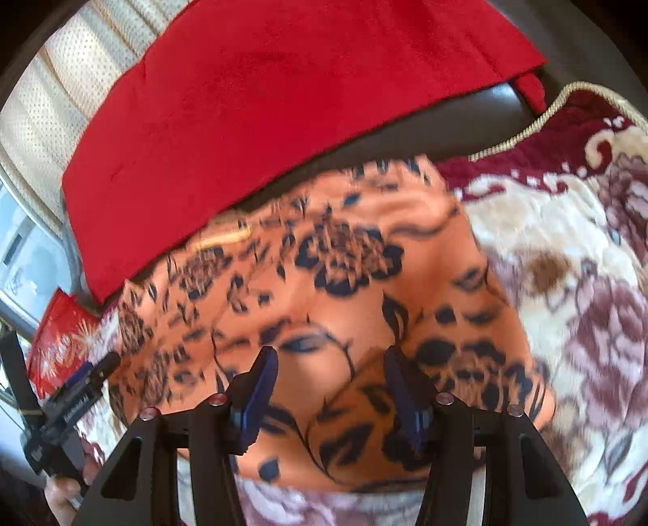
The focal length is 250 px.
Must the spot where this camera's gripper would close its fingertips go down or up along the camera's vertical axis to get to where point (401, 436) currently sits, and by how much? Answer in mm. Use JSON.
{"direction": "down", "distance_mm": 34}

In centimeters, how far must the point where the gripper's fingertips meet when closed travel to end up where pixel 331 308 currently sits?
2.8

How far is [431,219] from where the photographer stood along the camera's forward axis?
170 mm

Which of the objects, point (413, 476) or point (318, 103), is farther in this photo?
point (318, 103)

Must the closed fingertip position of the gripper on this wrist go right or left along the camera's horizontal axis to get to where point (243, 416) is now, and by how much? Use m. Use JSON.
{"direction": "left", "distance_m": 0.029}

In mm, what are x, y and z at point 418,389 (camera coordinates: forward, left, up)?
(80, -32, -38)

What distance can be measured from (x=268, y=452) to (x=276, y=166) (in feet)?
1.121

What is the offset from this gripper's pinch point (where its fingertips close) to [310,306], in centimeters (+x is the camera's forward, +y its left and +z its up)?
(2.5, 1.3, 2.3)

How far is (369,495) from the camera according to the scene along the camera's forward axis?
8.7 centimetres

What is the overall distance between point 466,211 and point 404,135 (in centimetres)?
15.2

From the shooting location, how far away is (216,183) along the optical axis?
353mm

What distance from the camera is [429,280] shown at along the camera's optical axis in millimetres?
140

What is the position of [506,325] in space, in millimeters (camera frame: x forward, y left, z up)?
(105, -93, -21)

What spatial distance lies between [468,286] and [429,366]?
54 mm

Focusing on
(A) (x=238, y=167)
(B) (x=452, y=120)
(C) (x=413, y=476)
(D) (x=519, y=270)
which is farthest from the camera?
(A) (x=238, y=167)

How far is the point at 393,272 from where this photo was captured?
0.150 meters

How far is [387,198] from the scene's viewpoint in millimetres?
183

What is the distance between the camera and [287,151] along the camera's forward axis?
1.030 feet

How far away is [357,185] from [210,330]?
16.7 cm

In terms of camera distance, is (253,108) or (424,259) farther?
(253,108)

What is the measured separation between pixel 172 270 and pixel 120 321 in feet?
0.465

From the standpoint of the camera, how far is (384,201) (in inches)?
7.16

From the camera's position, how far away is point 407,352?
0.390 feet

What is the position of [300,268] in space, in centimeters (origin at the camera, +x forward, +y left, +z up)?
(17.1, 1.9, 1.1)

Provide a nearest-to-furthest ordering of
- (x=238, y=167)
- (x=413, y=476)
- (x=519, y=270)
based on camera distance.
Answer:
(x=413, y=476) < (x=519, y=270) < (x=238, y=167)

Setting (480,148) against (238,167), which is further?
(238,167)

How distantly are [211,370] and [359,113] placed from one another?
0.336 metres
